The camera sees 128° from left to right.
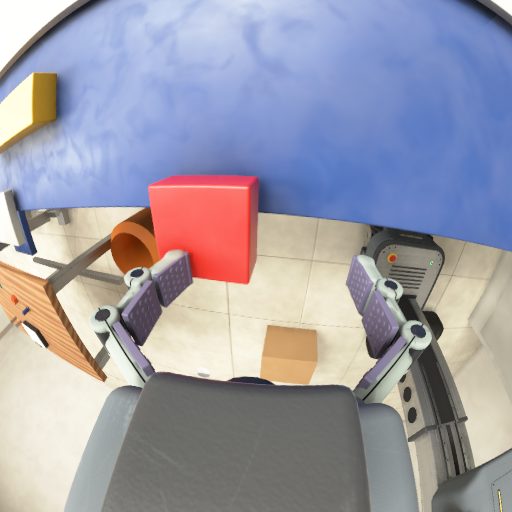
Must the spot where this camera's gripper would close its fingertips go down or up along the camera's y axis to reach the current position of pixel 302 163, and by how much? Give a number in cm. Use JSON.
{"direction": "up", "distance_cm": 6.1}

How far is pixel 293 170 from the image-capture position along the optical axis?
0.428 ft

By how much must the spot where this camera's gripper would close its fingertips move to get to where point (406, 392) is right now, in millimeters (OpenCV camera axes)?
(528, 479, 449)

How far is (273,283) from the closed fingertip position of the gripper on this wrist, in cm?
125.0

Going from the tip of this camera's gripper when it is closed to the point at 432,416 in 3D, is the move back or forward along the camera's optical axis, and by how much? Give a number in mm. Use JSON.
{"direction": "forward", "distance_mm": 300}

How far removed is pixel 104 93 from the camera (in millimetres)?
116

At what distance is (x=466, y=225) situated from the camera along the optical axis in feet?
0.40

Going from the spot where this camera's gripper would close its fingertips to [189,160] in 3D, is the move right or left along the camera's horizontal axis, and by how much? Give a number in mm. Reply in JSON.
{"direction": "left", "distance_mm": 49}

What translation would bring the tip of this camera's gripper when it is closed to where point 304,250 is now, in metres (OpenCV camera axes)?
(0.259, -0.036, 1.096)

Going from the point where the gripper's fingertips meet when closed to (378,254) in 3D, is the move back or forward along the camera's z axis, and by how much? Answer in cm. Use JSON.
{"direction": "forward", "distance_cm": 77.0}

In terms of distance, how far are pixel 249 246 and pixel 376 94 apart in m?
0.12

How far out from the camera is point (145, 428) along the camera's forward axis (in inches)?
0.82

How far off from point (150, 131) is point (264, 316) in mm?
1485

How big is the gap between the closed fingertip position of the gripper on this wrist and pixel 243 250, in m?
0.02

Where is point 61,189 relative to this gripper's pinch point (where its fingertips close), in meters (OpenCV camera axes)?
(-0.199, -0.072, 0.023)

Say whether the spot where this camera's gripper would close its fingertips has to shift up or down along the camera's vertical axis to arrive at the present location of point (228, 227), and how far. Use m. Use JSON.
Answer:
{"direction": "up", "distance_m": 0.021}

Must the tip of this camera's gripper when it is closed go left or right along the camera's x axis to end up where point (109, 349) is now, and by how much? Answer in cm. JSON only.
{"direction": "left", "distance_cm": 6.7}

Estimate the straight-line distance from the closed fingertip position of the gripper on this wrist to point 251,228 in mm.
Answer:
27

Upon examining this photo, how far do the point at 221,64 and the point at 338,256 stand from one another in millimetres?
1218

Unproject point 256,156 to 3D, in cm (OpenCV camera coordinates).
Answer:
(0.0, -6.0, 13.0)
